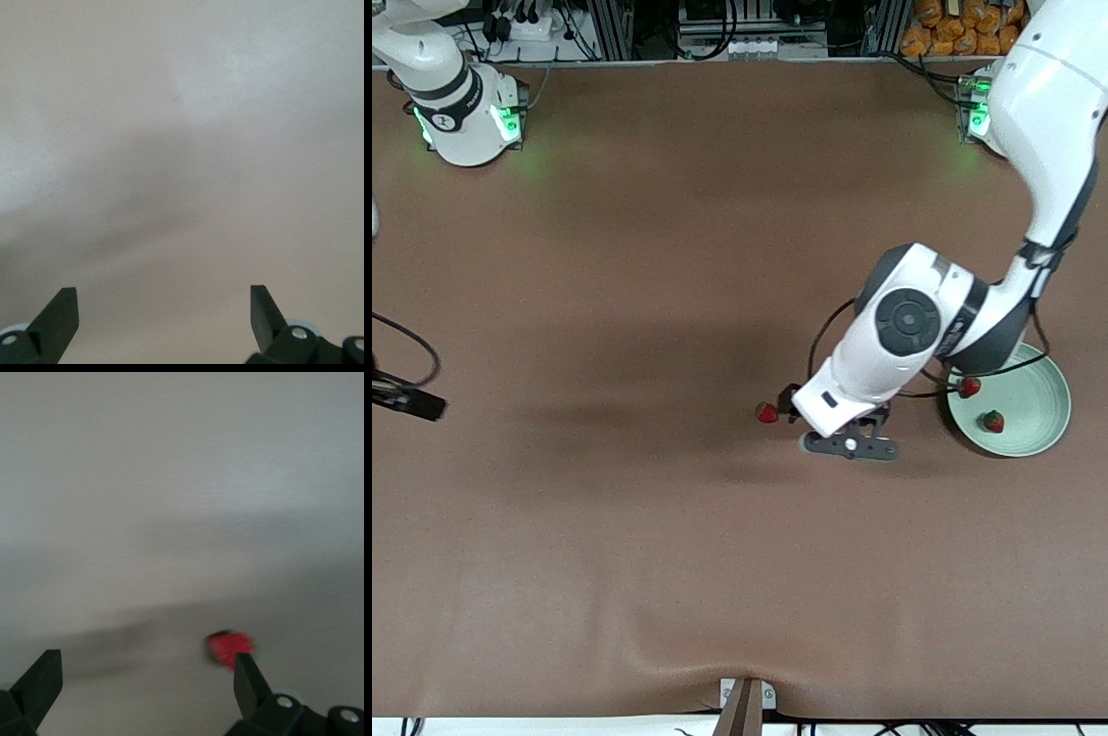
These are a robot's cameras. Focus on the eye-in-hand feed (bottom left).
the surface at (343, 604) vs the surface at (88, 571) closest: The surface at (88, 571)
the surface at (134, 573) vs the surface at (329, 622) closest: The surface at (134, 573)
estimated 3D distance, the surface at (134, 573) to the strawberry at (229, 647): 95 mm
range to the strawberry at (229, 647): 234 mm
the surface at (48, 541) depth from viewpoint: 212 mm
camera-to-surface at (164, 622) distance: 234 mm
the surface at (192, 574) depth estimate: 236 mm
